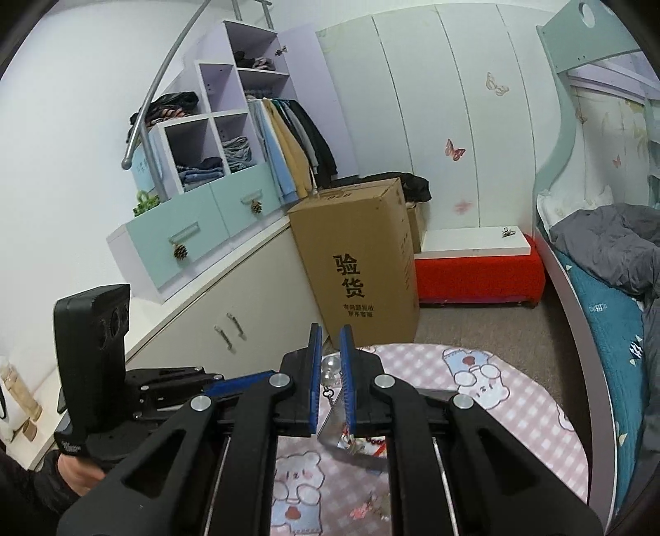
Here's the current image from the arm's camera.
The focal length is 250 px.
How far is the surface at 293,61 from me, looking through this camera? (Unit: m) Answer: About 1.180 meters
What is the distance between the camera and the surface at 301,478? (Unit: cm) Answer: About 24.3 centimeters
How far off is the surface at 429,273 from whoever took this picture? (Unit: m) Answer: About 1.297 meters
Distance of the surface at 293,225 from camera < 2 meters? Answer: Yes
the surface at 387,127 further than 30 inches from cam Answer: Yes
